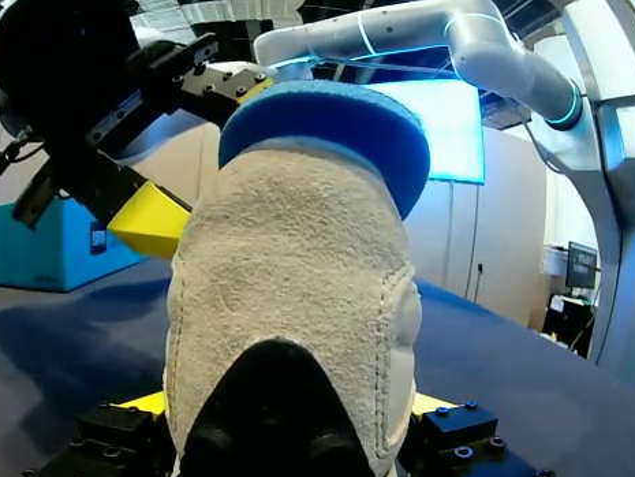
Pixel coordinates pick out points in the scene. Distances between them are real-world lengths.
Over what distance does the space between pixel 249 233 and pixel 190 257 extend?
0.016 m

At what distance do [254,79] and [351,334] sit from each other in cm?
10.1

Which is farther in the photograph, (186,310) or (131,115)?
(131,115)

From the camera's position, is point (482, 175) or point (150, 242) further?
point (482, 175)

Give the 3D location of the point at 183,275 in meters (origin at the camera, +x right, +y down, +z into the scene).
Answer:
(-0.033, 0.008, 0.065)

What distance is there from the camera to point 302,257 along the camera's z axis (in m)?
0.065

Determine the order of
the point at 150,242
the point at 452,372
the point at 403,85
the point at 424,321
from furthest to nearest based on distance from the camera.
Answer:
1. the point at 403,85
2. the point at 424,321
3. the point at 452,372
4. the point at 150,242

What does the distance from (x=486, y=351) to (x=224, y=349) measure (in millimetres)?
274

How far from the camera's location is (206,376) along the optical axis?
5.5cm

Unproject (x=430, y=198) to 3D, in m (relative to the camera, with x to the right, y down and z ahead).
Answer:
(0.875, -0.324, 2.107)

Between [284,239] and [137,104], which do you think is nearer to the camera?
[284,239]

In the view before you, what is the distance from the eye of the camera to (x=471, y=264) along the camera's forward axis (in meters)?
2.215

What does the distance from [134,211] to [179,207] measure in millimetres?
15

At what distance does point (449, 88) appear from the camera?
1460mm

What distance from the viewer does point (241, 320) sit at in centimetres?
5.9

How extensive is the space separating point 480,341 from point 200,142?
2.516 meters

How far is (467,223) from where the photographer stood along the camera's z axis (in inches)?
86.70

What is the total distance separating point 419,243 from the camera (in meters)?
2.159

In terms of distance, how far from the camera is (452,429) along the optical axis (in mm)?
59

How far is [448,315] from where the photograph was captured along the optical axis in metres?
0.360

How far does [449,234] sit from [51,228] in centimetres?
230.7

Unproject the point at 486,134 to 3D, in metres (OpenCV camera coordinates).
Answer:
(1.528, -0.981, 2.169)

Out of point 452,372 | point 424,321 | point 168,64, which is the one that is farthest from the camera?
point 424,321
